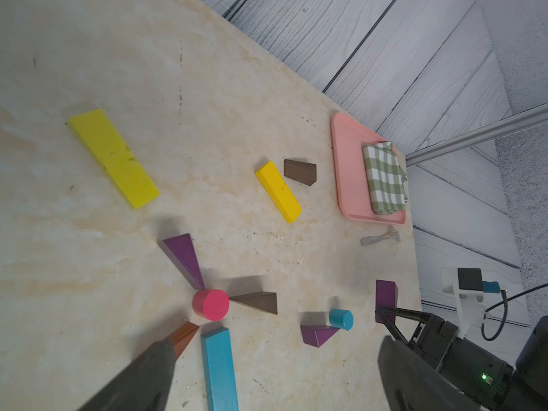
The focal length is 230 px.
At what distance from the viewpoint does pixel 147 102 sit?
0.260 meters

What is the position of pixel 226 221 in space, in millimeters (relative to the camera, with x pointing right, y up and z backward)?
(-62, -21, -297)

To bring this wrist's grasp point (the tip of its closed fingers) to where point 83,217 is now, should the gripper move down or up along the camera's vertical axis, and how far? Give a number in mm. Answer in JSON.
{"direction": "up", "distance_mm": 45}

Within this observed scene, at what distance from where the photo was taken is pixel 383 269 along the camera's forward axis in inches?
21.55

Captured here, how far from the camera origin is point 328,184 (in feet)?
1.512

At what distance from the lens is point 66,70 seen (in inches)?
8.56

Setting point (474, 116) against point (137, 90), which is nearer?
point (137, 90)

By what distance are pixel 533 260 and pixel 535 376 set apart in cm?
49.9

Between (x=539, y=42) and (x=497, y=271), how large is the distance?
1.539ft

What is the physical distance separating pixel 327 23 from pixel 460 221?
0.598m

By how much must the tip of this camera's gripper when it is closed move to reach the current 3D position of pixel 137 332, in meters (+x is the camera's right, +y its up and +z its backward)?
(-0.129, -0.058, -0.118)

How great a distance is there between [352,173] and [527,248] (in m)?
0.468

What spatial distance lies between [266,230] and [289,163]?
0.112m

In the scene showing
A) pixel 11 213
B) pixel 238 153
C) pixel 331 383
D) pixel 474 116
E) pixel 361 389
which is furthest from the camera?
pixel 474 116

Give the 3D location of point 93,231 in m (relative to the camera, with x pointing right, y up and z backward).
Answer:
(-0.164, -0.023, -0.205)

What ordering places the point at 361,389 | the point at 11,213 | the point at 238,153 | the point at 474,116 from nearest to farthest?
the point at 11,213 → the point at 238,153 → the point at 361,389 → the point at 474,116

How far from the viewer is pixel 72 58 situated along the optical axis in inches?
8.76

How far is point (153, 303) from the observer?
0.737 ft

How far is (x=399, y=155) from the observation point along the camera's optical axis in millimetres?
737

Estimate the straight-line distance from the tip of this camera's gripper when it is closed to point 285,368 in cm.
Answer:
27.1

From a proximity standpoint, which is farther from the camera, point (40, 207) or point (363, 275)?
point (363, 275)

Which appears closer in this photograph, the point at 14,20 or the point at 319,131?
the point at 14,20

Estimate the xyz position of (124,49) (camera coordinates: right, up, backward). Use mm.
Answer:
(-162, 157, -256)

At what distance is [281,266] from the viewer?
34.2cm

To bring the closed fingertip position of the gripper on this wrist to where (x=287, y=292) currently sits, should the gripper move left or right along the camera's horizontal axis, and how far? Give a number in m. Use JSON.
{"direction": "right", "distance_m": 0.022}

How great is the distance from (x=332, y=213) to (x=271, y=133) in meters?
0.186

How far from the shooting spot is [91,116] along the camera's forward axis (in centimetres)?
21.3
